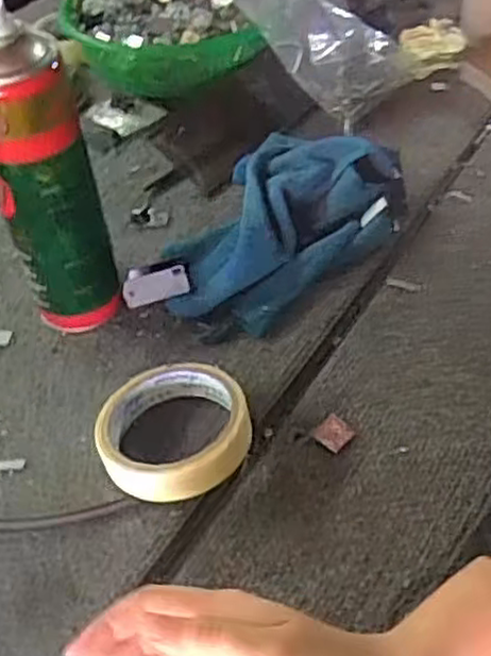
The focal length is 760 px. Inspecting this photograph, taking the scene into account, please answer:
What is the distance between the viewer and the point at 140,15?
2.400 feet

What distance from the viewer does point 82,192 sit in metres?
0.492

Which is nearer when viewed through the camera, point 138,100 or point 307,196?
point 307,196

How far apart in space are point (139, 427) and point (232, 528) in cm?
10.2

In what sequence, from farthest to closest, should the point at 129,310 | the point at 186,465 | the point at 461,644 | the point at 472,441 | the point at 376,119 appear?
the point at 376,119 → the point at 129,310 → the point at 472,441 → the point at 186,465 → the point at 461,644

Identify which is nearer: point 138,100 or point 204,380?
point 204,380

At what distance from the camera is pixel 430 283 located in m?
0.572

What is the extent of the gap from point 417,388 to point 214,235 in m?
0.209

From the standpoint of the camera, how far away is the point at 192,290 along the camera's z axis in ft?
1.811

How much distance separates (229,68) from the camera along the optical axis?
0.737 meters

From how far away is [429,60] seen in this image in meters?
0.762

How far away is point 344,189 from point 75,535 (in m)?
0.333

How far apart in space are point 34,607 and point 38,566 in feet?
0.079

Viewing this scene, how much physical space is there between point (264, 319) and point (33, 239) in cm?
16.6

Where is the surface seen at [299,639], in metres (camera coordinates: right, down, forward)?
(0.023, 0.131, 0.318)

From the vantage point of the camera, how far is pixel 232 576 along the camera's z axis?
0.421 meters

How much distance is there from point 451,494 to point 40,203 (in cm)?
31.0

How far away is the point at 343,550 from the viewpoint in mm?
429

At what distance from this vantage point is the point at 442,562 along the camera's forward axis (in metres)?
0.421

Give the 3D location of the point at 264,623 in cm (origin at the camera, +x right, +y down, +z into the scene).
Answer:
(0.8, 12.6, 32.4)

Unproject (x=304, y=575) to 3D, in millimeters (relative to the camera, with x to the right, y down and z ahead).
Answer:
(33, 138, 420)

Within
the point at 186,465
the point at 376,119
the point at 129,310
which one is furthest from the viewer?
the point at 376,119

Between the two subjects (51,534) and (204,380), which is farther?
(204,380)
